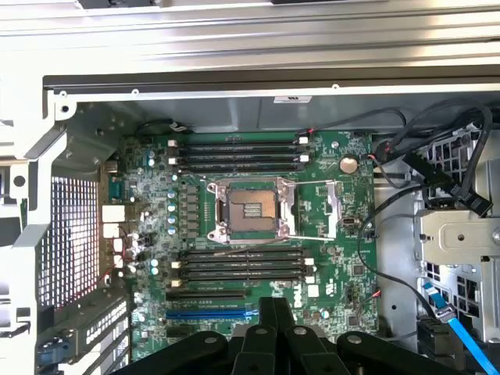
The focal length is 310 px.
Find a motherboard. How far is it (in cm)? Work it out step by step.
Position in the image: (238, 218)
Opposite edges: (124, 249), (358, 228)
Span in pixels = √((358 − 124)² + (249 − 228)²) = 235 px
Actual span ≈ 27.2 cm
Distance = focal length × actual span / span in pixels = 310 × 27.2 / 235 = 35.9 cm
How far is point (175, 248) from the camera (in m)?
0.36
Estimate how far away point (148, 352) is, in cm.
35.3
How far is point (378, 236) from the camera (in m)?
0.36
